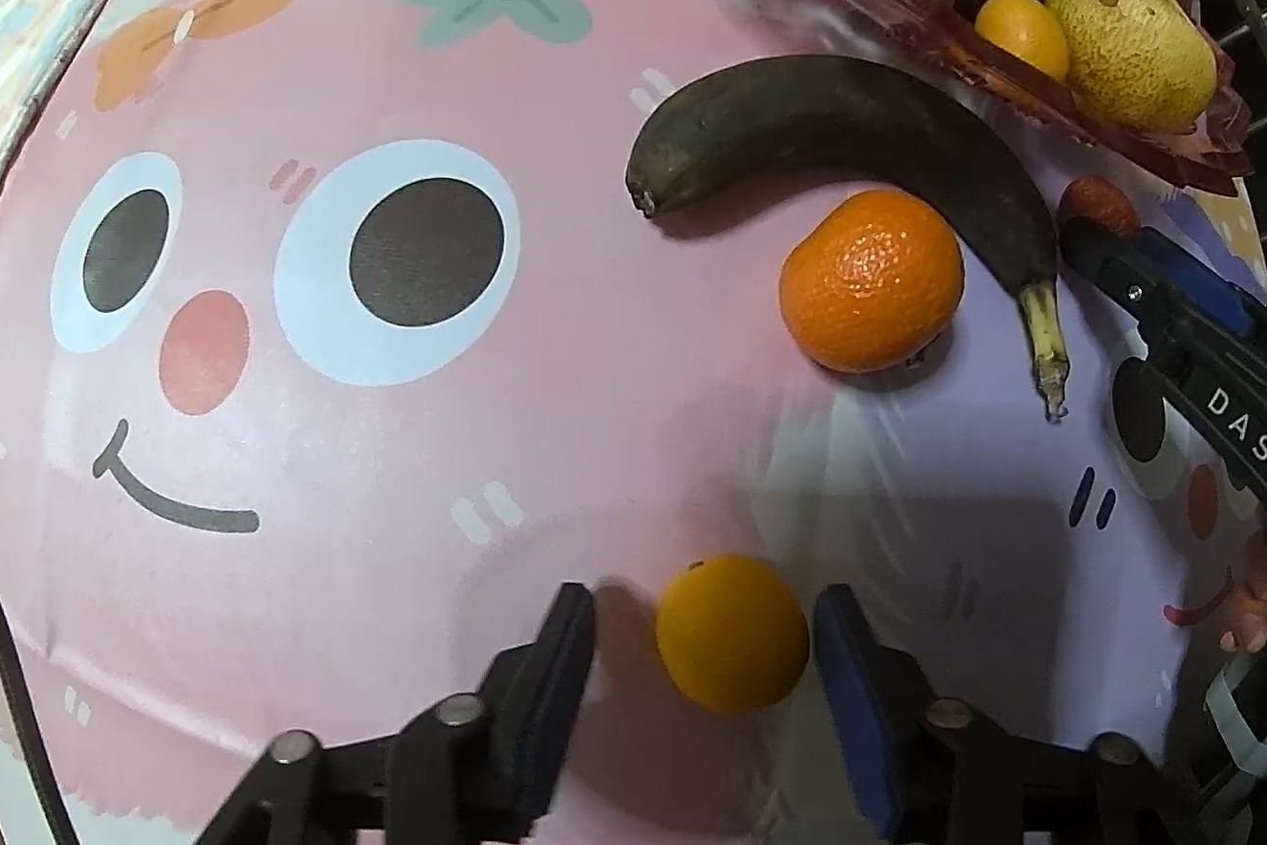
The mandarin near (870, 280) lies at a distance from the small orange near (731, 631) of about 75mm.
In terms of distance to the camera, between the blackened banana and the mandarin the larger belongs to the blackened banana.
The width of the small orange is 31mm.
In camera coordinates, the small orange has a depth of 112mm.
